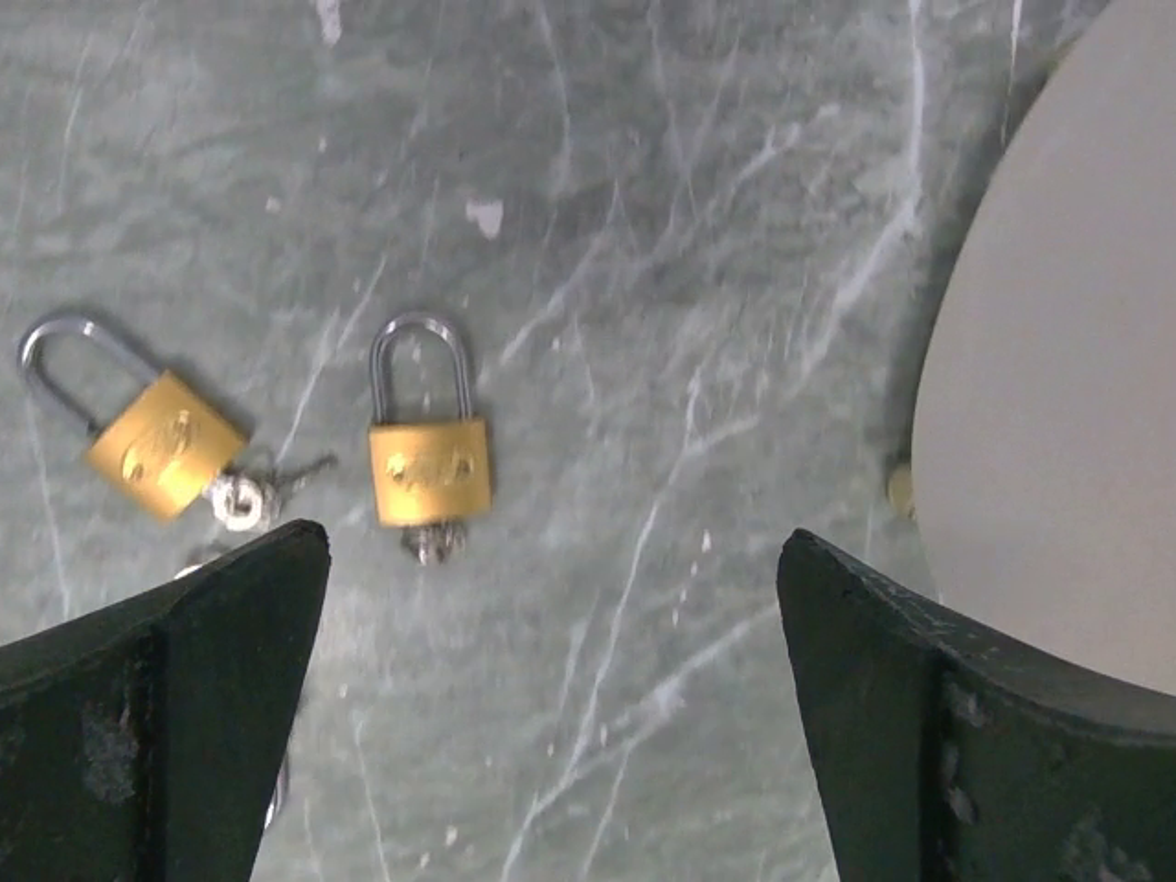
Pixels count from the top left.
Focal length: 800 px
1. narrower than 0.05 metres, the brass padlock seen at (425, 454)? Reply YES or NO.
YES
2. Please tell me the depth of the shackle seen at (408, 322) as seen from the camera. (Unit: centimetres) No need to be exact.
Looks like 25 centimetres.
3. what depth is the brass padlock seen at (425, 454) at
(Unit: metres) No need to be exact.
I'd estimate 0.25 metres.
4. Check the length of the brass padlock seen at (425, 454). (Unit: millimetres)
Somewhere around 81 millimetres.
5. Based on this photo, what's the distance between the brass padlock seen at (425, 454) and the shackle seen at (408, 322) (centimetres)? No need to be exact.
The distance is about 4 centimetres.
